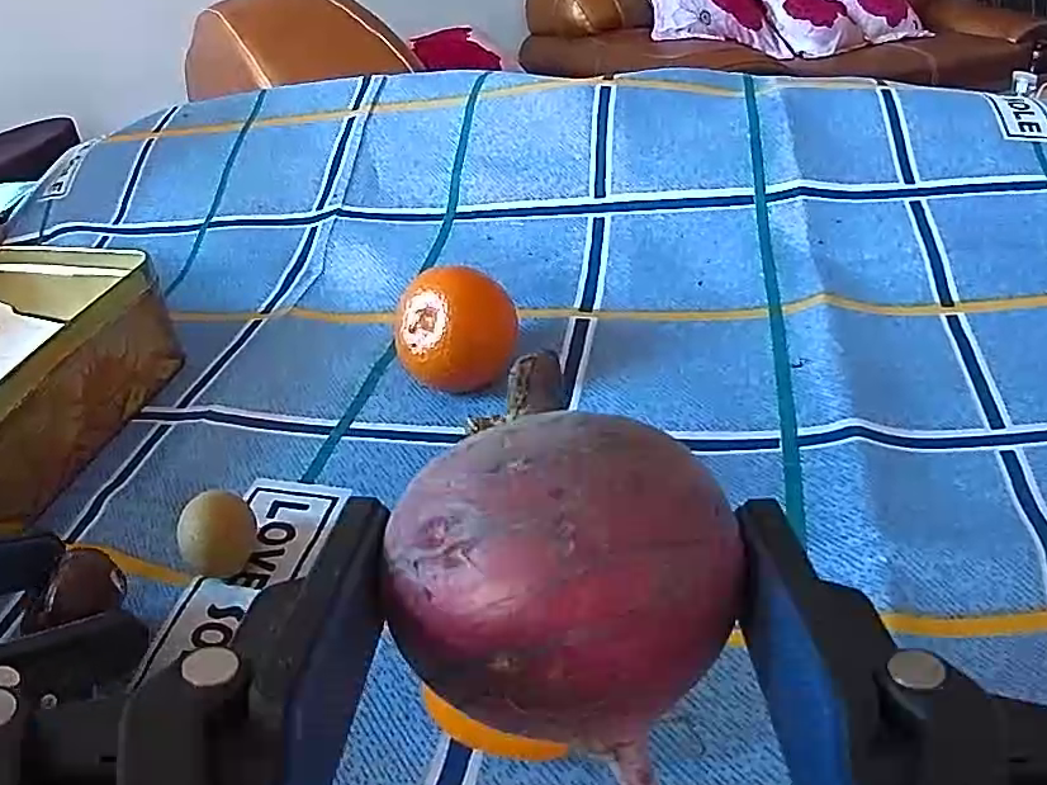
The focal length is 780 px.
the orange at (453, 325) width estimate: 4 cm
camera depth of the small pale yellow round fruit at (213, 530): 20 cm
